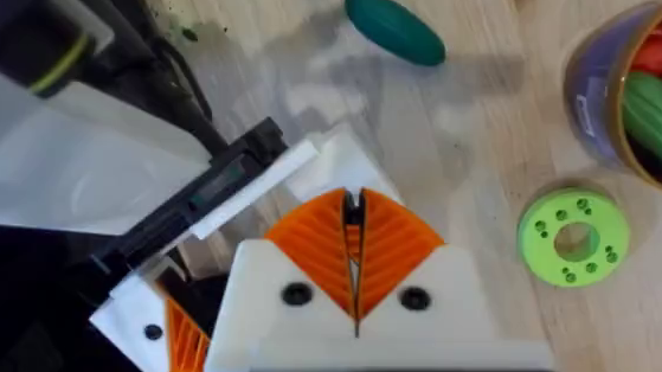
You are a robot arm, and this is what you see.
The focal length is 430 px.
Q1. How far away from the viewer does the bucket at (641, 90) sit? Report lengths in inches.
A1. Approximately 10.8 in

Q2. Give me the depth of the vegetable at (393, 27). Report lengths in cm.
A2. Approximately 32.6 cm

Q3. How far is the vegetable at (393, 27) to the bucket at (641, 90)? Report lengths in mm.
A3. Approximately 173 mm

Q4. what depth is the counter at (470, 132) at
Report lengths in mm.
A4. Approximately 370 mm

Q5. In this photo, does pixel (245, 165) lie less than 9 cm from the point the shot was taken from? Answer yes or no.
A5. No

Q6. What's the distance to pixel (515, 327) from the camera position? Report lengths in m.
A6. Approximately 0.414 m

